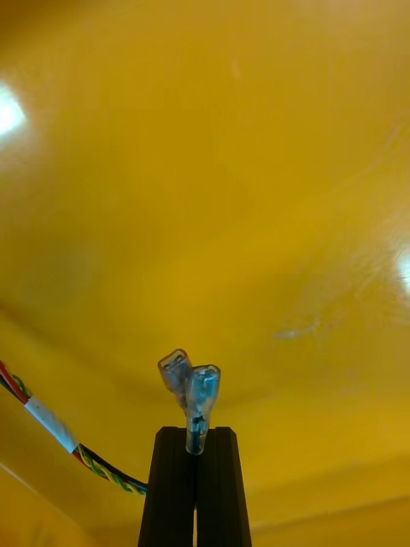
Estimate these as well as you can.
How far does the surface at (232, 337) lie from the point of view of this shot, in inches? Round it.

5

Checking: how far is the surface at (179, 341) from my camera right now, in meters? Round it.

0.13

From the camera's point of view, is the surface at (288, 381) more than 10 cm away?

Yes.

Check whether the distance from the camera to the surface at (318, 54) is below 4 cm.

No.

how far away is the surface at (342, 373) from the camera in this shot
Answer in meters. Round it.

0.14

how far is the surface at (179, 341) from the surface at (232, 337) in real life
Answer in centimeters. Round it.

2

